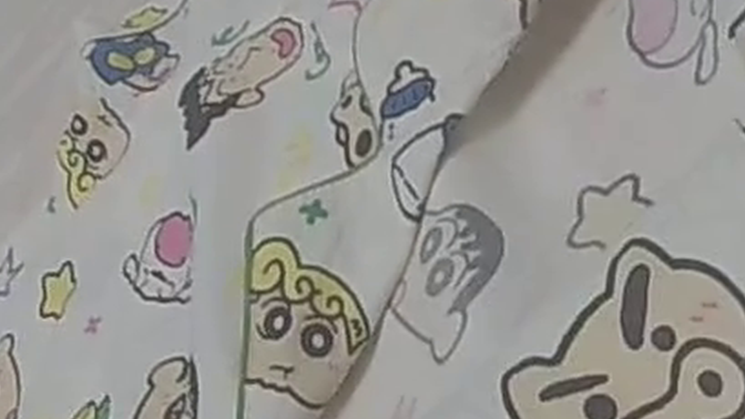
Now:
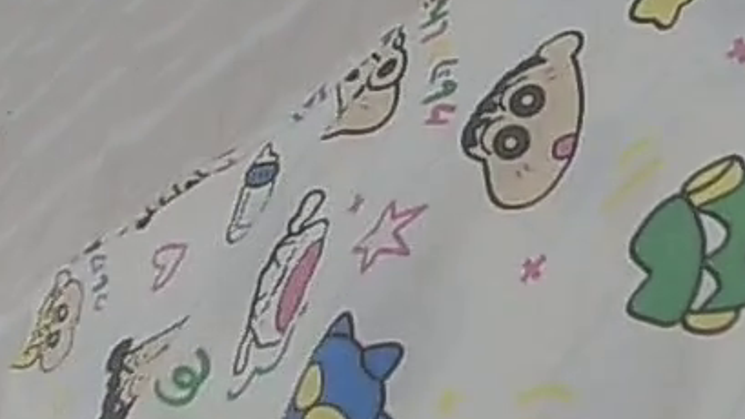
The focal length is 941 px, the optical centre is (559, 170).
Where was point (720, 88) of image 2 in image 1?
[82, 355]
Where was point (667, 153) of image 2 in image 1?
[57, 410]
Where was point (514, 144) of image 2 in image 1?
out of view
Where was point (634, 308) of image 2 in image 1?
out of view
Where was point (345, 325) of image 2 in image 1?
out of view
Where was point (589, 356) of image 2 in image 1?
out of view
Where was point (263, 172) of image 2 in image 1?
out of view
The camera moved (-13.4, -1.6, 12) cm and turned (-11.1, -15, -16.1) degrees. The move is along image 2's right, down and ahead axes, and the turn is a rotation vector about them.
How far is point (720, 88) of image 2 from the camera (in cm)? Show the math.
Same point in image 1: (82, 355)
Lens distortion: too large to triangulate
Depth ≈ 24.5 cm
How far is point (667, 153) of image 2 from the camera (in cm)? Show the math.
Same point in image 1: (57, 410)
Lens distortion: too large to triangulate
Depth ≈ 24.4 cm
